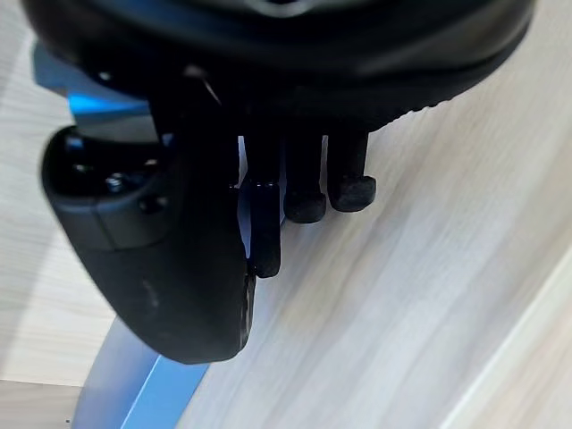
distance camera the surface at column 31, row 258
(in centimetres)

~26.0 cm.

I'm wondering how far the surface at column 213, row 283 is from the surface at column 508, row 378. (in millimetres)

~91 mm.

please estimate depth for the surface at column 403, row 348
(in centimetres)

~9.7 cm.

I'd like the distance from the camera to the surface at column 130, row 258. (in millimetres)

~53 mm.

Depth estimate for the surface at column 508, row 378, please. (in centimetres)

~7.9 cm.

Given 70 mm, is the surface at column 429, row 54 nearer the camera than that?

Yes.

